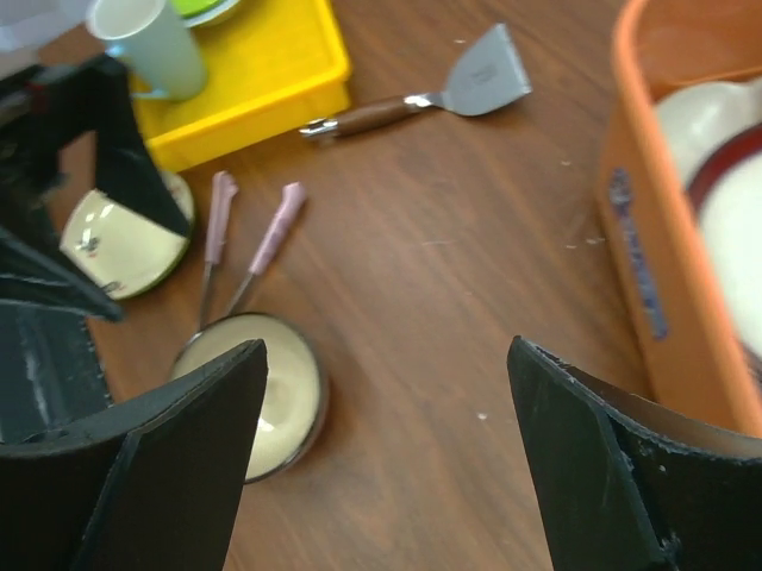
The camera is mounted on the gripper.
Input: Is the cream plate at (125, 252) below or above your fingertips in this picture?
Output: Above.
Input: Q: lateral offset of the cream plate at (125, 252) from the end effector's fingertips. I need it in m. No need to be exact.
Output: Left: 0.28m.
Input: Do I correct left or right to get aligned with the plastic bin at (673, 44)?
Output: Right.
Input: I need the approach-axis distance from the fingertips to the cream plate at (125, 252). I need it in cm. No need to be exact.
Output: ~26cm.
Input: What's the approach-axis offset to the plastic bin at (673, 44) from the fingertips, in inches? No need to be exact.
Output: ~10in.
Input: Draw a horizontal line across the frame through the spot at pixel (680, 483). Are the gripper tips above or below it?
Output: Above.
